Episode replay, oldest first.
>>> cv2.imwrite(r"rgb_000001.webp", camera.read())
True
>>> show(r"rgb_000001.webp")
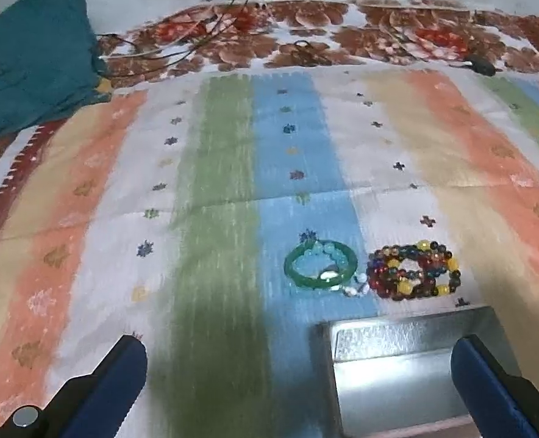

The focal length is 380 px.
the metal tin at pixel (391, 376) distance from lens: 29 centimeters.
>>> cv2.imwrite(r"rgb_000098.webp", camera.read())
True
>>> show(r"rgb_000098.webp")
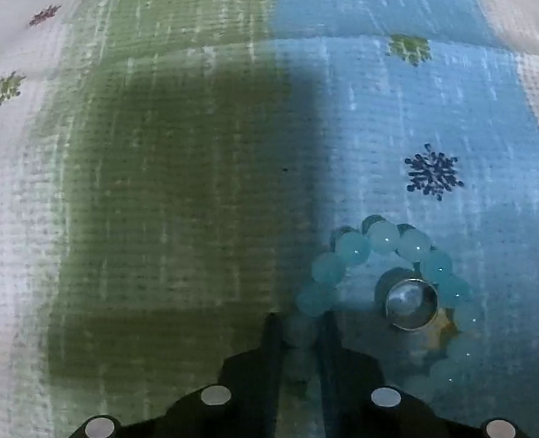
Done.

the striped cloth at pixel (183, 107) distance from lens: 14 centimeters.
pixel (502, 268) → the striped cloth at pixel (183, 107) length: 14 centimeters.
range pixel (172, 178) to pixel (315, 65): 7 centimeters.
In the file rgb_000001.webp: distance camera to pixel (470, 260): 37 centimeters.
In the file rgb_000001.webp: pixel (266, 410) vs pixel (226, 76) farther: Pixel (226, 76).
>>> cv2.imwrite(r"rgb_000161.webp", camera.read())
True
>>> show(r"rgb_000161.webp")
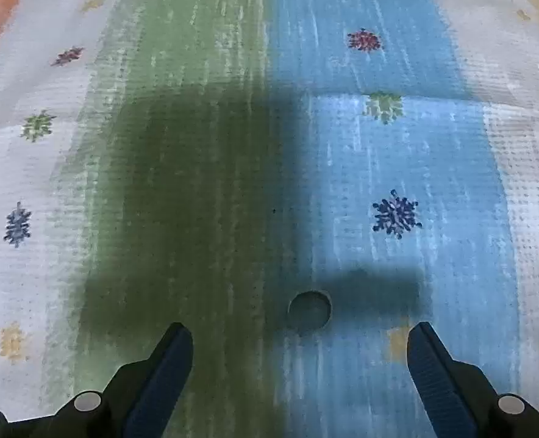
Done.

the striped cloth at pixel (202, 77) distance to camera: 19 centimeters.
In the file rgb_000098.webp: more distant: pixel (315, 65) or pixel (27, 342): Pixel (315, 65).
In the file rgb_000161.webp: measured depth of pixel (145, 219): 16 centimeters.
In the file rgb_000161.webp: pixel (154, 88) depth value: 19 centimeters.
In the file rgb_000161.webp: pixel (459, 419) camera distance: 7 centimeters.
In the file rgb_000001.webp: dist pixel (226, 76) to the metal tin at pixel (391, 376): 65 centimeters.
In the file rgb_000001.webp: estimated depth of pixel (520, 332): 30 centimeters.
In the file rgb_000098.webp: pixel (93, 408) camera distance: 10 centimeters.
